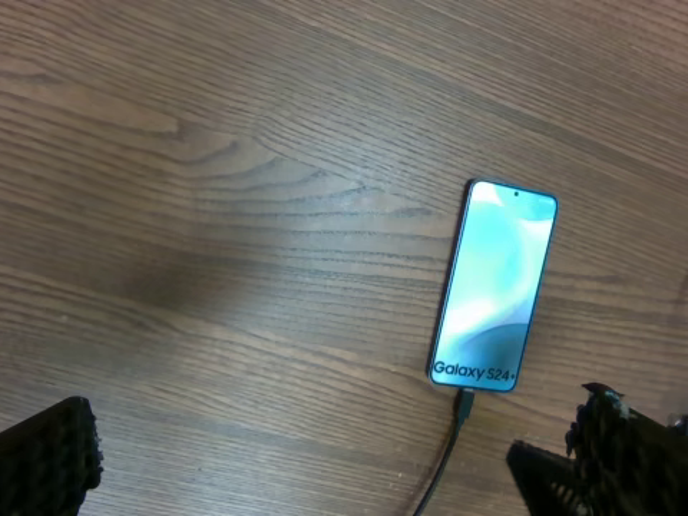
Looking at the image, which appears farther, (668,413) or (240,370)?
(668,413)

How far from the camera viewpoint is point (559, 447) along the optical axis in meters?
0.403

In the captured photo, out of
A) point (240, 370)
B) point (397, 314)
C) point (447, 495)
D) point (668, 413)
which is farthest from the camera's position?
point (668, 413)

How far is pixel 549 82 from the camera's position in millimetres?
358

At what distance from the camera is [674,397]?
0.425 metres

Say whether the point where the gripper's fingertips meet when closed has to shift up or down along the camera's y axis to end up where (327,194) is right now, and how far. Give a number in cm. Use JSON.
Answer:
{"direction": "up", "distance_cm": 7.9}

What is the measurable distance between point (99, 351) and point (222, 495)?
0.453ft

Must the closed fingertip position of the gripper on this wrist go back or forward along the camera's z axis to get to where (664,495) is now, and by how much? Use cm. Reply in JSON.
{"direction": "back", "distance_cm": 1.7}

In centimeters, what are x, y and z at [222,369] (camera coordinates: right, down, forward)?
(-8.6, 7.8, 32.5)

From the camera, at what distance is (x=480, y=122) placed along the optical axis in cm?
34.8

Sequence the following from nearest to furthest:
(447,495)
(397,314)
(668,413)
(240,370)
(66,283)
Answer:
(66,283) → (240,370) → (397,314) → (447,495) → (668,413)

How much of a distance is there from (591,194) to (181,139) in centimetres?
31.4

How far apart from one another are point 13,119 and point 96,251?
0.307 feet

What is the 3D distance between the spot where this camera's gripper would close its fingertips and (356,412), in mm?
272

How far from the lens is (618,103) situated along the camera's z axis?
1.228 feet

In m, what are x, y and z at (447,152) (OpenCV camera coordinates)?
(0.076, -0.077, 0.345)

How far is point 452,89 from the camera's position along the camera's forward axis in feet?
1.114

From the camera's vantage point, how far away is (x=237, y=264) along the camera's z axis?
31.8cm

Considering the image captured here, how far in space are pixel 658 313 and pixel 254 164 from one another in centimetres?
36.2

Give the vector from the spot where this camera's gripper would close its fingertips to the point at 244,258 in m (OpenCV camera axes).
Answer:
(-0.063, -0.033, 0.224)

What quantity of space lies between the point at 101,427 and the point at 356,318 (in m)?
0.192

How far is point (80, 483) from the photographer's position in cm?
8.0

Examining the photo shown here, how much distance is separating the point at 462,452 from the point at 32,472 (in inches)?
14.50

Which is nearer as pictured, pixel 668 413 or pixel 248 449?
pixel 248 449

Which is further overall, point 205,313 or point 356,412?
point 356,412

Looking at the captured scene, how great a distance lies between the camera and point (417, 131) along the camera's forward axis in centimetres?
33.7

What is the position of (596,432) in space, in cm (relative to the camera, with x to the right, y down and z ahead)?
(5.0, 3.4, 9.3)
